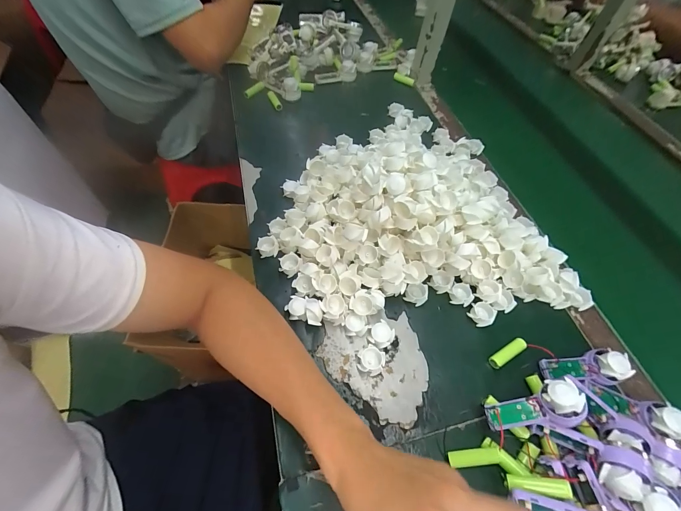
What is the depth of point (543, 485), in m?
0.27
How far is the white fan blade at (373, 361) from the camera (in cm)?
36.2
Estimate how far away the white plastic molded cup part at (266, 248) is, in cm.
43.3
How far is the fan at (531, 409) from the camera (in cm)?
31.0
